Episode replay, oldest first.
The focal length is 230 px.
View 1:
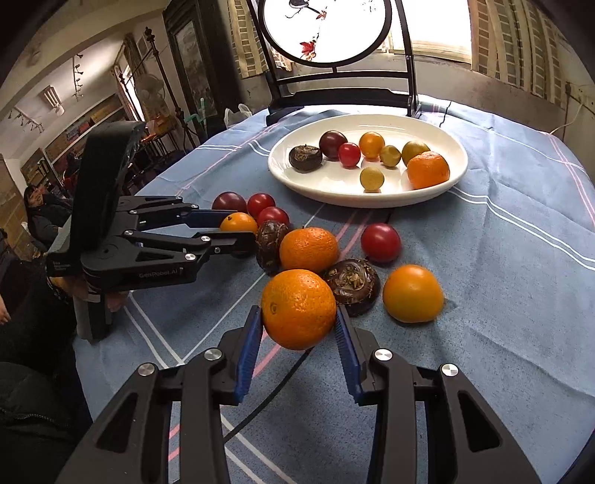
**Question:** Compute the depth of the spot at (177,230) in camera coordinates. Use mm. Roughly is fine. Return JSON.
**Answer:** {"estimate_mm": 272}

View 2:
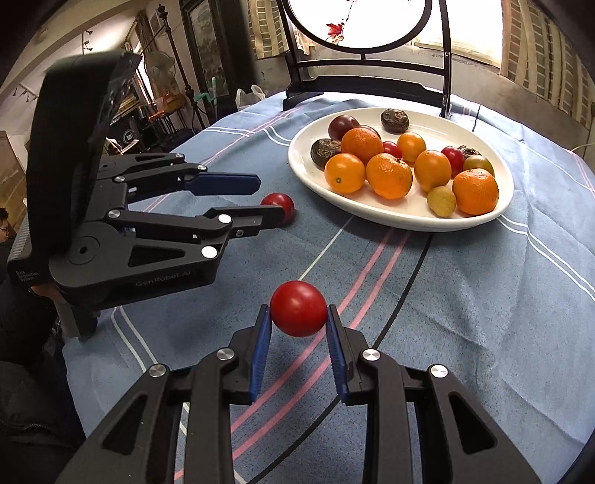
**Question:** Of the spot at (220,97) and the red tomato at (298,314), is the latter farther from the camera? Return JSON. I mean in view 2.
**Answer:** {"estimate": false}

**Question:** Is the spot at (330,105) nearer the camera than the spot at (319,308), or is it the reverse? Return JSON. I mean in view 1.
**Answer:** {"estimate": "spot at (319,308)"}

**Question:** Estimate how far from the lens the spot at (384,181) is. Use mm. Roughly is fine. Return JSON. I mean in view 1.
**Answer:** {"estimate_mm": 235}

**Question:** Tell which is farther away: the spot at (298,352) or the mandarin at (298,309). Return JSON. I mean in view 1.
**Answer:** {"estimate": "spot at (298,352)"}

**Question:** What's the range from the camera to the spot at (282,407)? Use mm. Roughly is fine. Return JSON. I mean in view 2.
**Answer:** {"estimate_mm": 113}

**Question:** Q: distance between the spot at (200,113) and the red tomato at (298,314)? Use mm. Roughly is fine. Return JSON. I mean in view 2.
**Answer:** {"estimate_mm": 2335}

